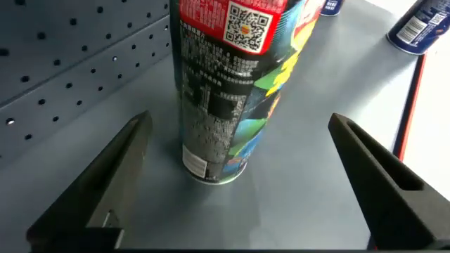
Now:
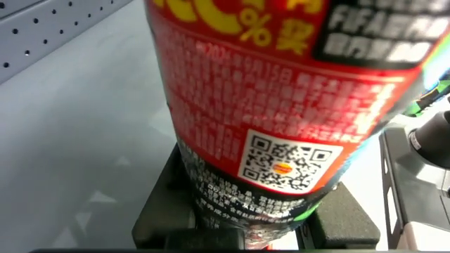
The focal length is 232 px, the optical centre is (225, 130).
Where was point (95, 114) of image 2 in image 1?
hidden
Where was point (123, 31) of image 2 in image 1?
hidden
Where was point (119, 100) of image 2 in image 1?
hidden
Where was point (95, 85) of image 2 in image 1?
hidden
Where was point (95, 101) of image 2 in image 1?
hidden
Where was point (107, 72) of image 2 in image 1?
hidden
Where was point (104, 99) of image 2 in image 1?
hidden
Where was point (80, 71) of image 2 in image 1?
hidden
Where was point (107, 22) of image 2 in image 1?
hidden
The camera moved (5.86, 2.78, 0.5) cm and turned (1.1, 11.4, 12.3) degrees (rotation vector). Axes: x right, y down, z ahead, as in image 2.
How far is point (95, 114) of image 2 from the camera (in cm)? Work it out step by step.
Match in image 1: hidden, so can't triangulate
Estimated depth ~ 22.7 cm
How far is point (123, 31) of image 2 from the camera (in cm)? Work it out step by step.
Match in image 1: hidden, so can't triangulate
Estimated depth ~ 31.9 cm
